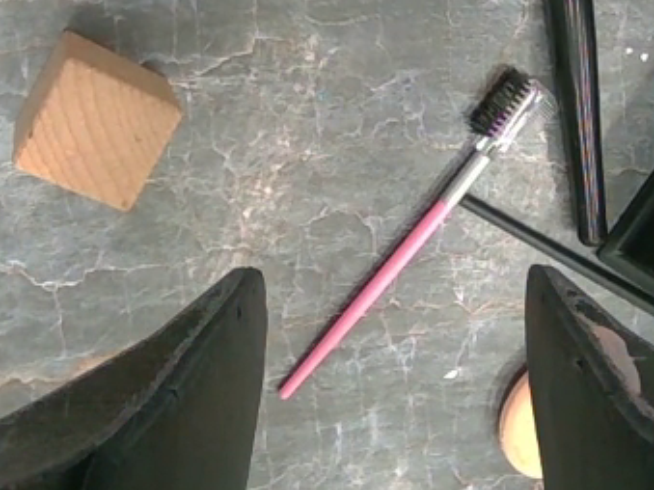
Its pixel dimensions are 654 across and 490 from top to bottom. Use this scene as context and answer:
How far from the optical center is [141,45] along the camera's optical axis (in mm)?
225

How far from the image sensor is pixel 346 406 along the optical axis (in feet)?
0.985

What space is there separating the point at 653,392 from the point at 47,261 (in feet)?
0.637

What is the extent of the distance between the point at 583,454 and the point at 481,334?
0.683 ft

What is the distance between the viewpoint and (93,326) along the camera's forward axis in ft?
0.844

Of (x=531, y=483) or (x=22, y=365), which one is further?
(x=531, y=483)

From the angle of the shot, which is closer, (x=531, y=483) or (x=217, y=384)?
(x=217, y=384)

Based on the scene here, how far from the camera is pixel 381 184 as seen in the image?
265mm

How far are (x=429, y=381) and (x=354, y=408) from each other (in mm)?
29

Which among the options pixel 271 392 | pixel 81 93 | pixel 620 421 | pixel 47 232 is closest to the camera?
pixel 620 421

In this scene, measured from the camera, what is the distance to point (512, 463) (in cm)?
34.0

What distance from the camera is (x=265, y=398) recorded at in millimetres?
288

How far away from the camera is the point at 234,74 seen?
0.235 metres

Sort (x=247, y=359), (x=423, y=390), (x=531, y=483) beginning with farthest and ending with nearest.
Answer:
1. (x=531, y=483)
2. (x=423, y=390)
3. (x=247, y=359)

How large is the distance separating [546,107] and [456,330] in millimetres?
86

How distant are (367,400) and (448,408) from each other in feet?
0.114

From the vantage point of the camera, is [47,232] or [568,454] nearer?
[568,454]

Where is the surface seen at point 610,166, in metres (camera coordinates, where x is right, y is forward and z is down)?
(0.102, 0.290, -0.028)

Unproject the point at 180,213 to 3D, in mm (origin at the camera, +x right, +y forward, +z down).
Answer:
(-42, 249, -10)

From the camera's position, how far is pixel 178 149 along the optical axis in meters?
0.240

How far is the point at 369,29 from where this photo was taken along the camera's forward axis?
0.241 m

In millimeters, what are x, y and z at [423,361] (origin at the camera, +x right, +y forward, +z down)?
(35, 302, 41)

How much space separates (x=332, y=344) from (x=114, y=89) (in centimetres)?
12.1
